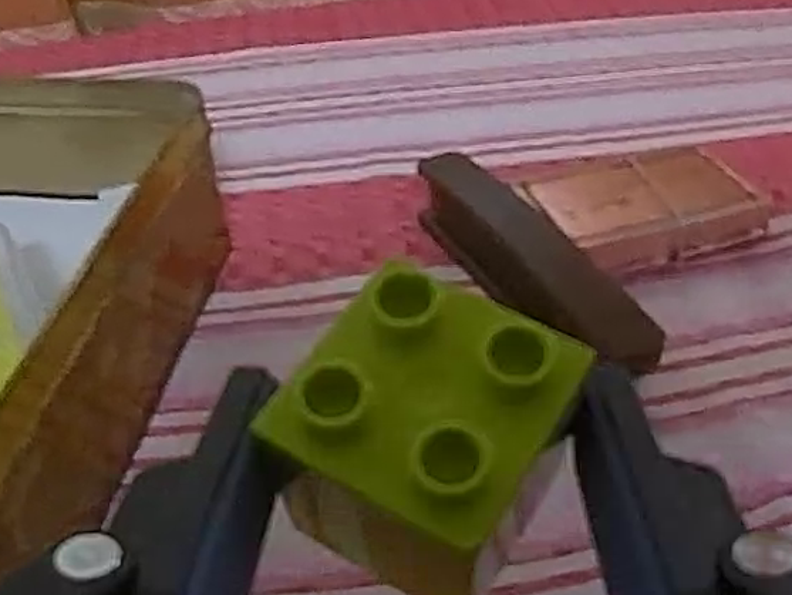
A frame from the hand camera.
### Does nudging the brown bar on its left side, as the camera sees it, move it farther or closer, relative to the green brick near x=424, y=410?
farther

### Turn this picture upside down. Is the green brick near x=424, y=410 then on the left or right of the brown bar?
right

